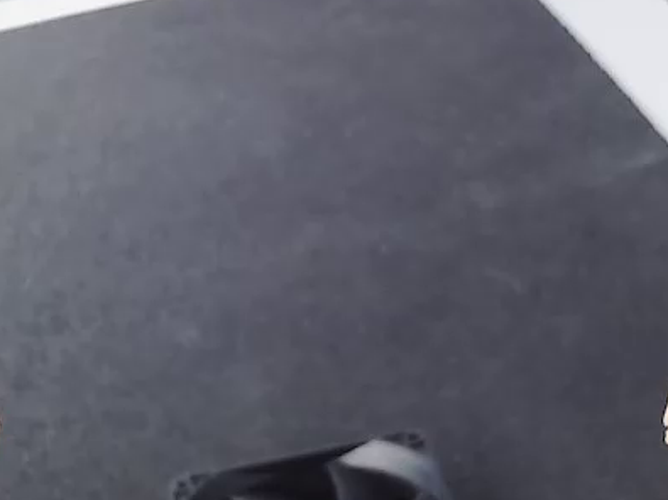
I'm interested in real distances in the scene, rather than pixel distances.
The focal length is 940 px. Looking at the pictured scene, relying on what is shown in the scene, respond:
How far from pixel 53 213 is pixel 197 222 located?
10.3 cm

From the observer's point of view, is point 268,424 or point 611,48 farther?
point 611,48

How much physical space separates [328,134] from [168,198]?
0.383 feet

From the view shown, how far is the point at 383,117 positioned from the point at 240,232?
154mm

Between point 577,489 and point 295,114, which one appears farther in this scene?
point 295,114

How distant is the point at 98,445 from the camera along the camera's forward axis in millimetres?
382

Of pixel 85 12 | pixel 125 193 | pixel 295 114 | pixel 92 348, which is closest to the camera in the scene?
pixel 92 348

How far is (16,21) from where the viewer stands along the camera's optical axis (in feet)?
3.23

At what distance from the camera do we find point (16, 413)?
404 millimetres

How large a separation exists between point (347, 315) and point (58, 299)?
0.16 m

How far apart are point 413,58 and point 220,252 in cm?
28.1

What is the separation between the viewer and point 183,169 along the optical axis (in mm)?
593

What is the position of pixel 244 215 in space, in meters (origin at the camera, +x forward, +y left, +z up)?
(0.533, 0.051, 0.020)

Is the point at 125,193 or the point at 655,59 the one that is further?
the point at 655,59

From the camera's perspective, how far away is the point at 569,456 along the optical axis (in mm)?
342

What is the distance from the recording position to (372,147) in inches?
22.95

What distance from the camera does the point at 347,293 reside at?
0.46 meters

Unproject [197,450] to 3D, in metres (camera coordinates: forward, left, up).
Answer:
(0.374, 0.056, -0.083)

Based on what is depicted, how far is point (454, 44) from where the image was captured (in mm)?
719

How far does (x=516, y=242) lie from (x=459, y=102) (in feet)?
0.59

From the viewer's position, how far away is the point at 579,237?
0.47 meters

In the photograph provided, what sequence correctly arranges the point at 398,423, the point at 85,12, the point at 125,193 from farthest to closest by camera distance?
the point at 85,12 > the point at 125,193 > the point at 398,423

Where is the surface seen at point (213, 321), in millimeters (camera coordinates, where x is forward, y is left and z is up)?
(450, 58, -35)
